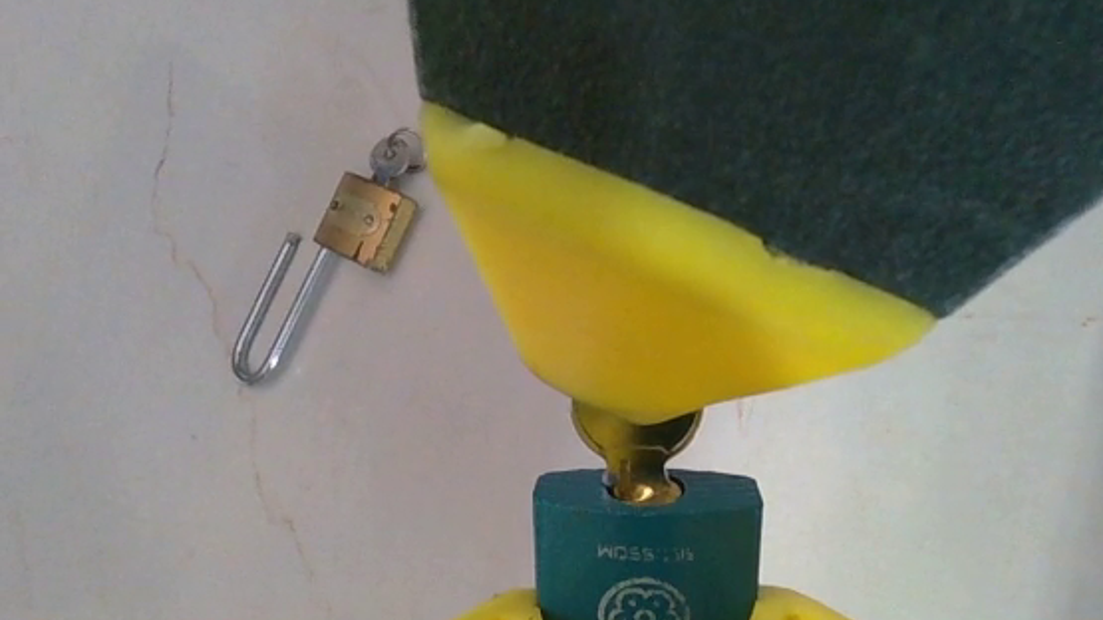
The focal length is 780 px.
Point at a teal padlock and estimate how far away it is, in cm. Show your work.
Position in the image: (646, 587)
Opposite edges: (537, 589), (756, 589)
Apparent span = 756 - 537 = 219 px
Physical span ≈ 2.4 cm
Depth = focal length * physical span / apparent span = 780 * 2.4 / 219 = 8.5 cm
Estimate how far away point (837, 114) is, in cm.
4.4
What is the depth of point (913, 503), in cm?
18.0
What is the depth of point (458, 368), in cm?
23.4
